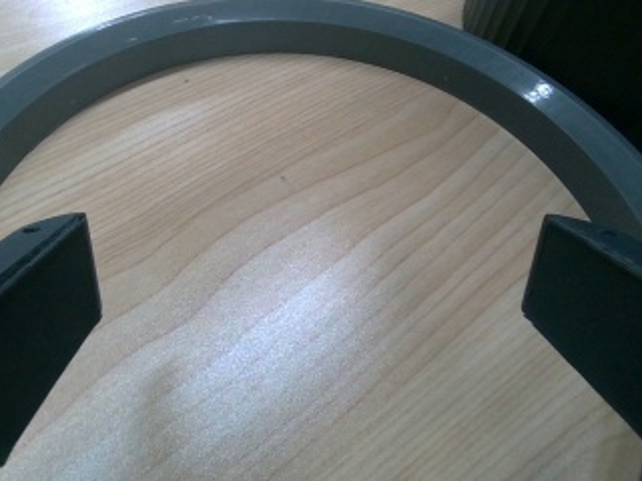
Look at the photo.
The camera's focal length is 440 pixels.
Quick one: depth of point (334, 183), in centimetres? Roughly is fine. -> 17cm
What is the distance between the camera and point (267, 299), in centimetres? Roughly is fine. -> 14cm
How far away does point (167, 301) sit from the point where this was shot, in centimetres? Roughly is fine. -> 14cm
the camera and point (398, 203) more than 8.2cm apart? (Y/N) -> Y
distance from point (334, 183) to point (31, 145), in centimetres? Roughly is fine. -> 12cm
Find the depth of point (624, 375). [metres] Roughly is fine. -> 0.07m
